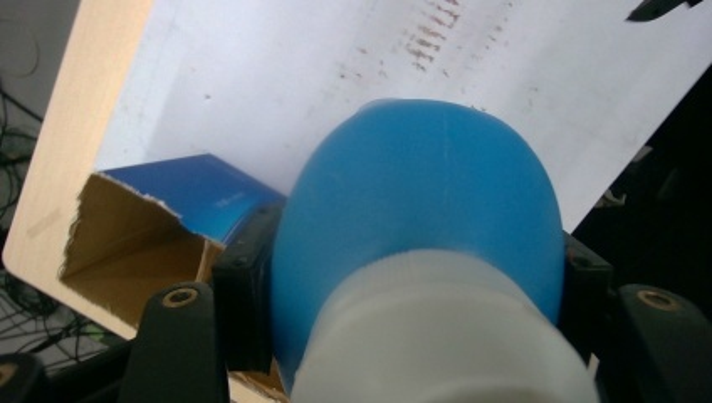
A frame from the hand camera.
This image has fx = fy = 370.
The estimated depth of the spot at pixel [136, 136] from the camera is 415 mm.
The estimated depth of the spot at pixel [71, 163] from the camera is 441 mm.
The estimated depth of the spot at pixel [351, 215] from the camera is 75 mm.
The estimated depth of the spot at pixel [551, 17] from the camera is 341 mm.
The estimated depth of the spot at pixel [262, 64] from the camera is 381 mm.
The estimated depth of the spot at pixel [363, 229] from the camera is 74 mm.
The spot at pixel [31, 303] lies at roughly 1350 mm from the camera.
